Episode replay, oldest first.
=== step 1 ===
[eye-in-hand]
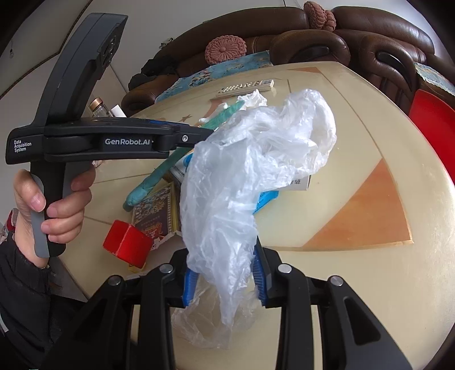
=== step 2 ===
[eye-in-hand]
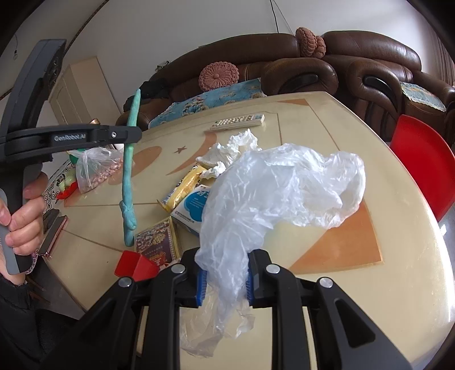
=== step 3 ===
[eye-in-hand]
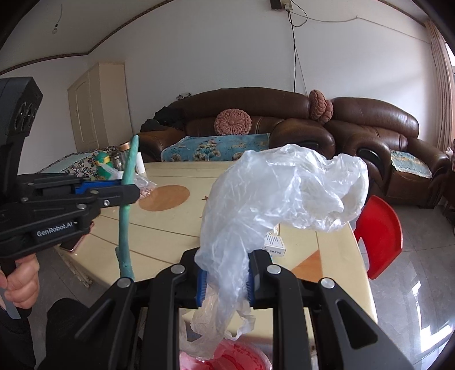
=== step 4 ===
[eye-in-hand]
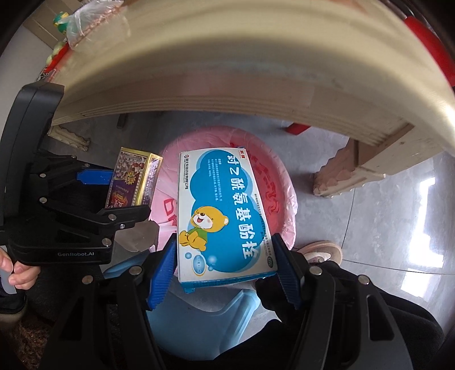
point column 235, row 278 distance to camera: 9.5 centimeters
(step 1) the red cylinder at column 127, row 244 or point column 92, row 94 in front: The red cylinder at column 127, row 244
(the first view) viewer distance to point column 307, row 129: 9.2 centimeters
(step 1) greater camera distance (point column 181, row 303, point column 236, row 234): Point column 236, row 234
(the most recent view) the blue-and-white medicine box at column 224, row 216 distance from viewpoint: 11.6 centimeters
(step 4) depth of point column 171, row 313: 26.8 centimeters
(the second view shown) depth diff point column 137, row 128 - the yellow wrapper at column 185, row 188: -7.9 centimeters
